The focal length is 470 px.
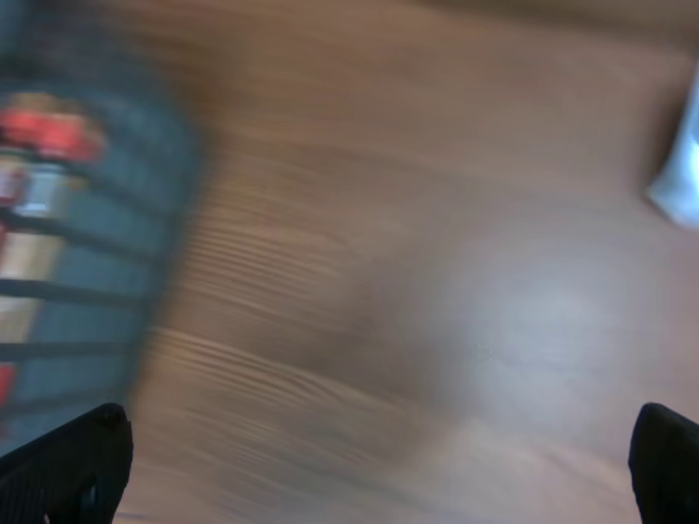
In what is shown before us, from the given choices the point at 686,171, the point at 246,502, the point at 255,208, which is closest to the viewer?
the point at 686,171

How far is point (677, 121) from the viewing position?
1.359 feet

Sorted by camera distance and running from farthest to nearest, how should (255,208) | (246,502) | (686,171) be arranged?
(255,208) → (246,502) → (686,171)

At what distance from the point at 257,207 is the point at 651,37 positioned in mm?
410

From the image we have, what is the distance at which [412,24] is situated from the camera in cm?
47.7

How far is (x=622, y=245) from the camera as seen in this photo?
402mm

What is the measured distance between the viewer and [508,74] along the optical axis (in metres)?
0.45

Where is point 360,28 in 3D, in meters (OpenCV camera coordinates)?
(0.012, -0.241, 0.486)

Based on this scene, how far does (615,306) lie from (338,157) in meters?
0.28

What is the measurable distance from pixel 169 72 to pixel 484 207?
0.36 m

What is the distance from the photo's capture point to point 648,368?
14.96 inches

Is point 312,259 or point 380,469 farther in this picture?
point 312,259

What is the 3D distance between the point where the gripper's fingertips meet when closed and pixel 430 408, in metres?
0.33

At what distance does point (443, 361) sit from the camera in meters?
0.41

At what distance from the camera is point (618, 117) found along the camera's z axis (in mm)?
424

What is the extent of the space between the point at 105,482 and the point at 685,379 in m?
0.43

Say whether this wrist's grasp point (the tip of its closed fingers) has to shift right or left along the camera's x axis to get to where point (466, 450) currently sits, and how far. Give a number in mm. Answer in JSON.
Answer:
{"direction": "right", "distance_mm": 95}

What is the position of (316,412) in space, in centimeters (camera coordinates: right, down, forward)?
(-2.8, 13.3, 41.9)

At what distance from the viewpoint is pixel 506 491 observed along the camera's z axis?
1.251 ft

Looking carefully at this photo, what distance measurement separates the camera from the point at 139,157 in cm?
40.6

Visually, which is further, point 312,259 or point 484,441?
point 312,259

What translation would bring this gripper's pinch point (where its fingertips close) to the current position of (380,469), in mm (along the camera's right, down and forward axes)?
(23, 143, 306)

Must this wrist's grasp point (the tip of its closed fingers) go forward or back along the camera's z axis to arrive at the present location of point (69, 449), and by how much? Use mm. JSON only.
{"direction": "back", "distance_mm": 17}

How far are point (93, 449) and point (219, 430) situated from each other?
373 millimetres

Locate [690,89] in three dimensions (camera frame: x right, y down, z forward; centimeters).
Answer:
(31.5, -15.9, 41.8)

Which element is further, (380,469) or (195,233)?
(195,233)

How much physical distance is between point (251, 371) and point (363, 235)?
162 mm
